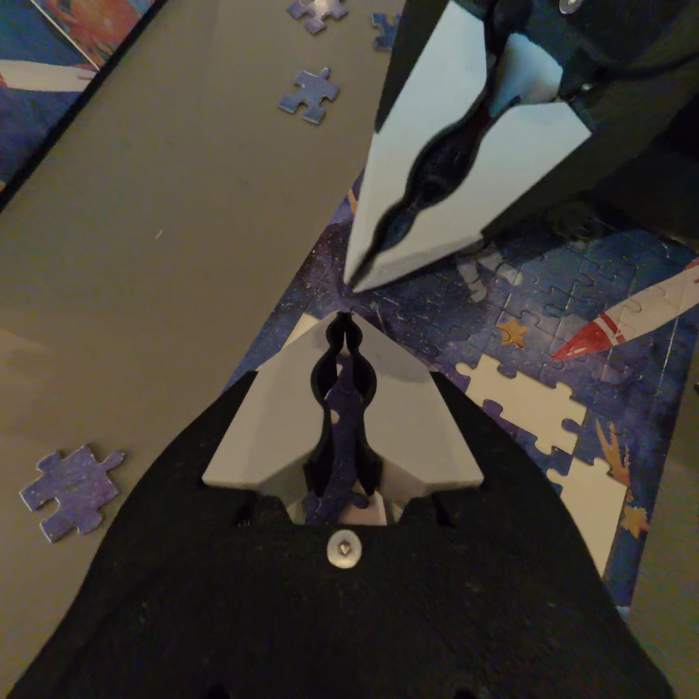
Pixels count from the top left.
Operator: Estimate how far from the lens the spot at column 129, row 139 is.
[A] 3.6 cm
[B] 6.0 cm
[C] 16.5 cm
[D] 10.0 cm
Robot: C
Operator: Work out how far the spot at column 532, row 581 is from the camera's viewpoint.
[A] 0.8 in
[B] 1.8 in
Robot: B
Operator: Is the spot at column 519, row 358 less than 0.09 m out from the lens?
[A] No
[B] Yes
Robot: A
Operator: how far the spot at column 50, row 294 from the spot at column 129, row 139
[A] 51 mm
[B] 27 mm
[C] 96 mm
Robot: C
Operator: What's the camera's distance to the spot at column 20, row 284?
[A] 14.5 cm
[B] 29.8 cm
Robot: A
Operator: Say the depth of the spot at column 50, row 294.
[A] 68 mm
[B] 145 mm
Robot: B
